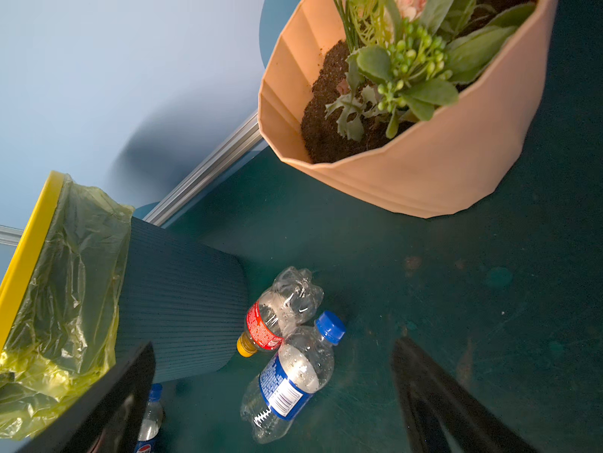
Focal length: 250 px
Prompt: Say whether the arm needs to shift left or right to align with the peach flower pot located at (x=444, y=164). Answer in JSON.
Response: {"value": "right"}

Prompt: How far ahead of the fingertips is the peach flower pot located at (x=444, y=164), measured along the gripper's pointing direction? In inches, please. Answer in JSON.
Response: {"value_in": 3.6}

